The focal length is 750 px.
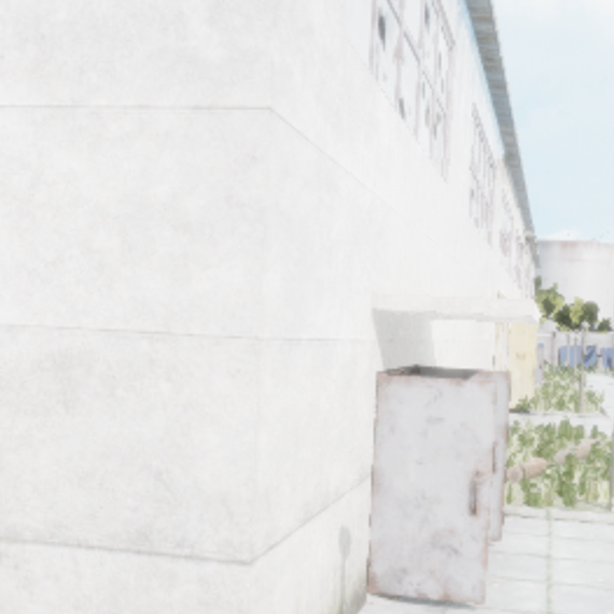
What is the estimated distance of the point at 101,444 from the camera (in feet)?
15.7

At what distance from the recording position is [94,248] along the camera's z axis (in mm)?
4842

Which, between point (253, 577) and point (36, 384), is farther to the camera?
point (36, 384)

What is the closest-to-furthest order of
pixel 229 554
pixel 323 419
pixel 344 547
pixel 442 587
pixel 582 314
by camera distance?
1. pixel 229 554
2. pixel 323 419
3. pixel 344 547
4. pixel 442 587
5. pixel 582 314

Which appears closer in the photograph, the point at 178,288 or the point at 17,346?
the point at 178,288

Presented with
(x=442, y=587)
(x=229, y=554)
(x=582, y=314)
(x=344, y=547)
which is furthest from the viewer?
(x=582, y=314)

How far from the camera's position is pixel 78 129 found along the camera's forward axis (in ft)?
16.1

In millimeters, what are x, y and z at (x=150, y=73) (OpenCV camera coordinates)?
(-872, -1354, 4769)

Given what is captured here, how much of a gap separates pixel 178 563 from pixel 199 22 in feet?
10.5

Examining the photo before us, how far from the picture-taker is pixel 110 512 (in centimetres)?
474

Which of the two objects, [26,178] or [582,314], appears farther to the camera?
[582,314]

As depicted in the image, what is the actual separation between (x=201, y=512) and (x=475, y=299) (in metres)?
3.25

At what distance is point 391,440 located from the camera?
7237 millimetres

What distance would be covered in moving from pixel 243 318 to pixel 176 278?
482 millimetres

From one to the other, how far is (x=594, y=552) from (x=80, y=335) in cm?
710

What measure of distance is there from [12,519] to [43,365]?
99 cm

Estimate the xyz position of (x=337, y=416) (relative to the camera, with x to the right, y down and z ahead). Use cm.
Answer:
(28, 91, 605)

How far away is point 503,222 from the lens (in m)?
23.1

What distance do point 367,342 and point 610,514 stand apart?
5.89 meters

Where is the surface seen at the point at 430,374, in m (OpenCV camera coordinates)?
(1.62, 0.89, 9.44)

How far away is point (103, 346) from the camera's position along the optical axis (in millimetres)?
4794

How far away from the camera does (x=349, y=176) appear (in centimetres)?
611

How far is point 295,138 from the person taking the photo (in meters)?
4.93
